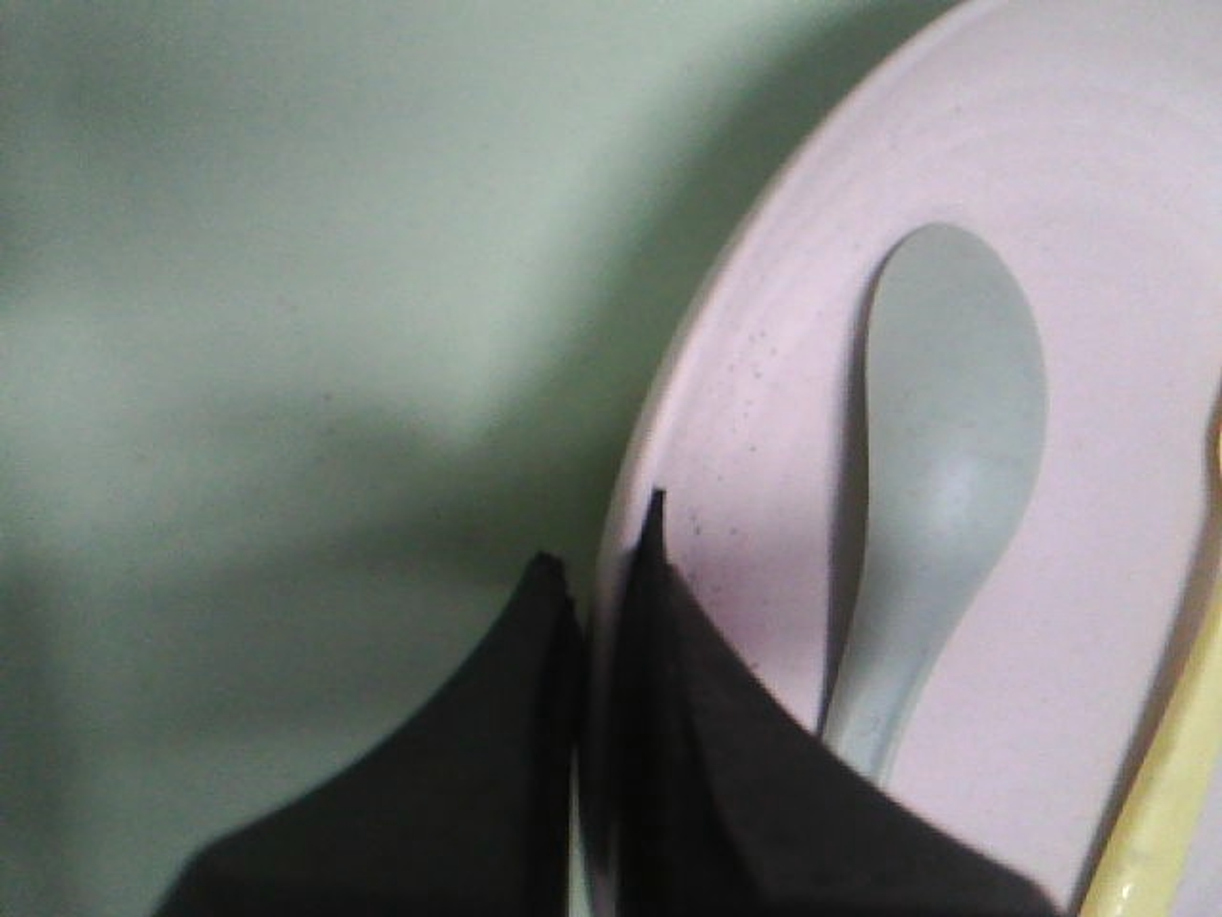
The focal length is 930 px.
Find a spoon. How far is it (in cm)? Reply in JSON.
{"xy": [957, 400], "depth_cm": 16.2}
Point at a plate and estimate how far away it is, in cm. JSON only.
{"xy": [1054, 128], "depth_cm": 17.3}
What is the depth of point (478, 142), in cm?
13.5
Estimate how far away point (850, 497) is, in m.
0.164
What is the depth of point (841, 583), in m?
0.165
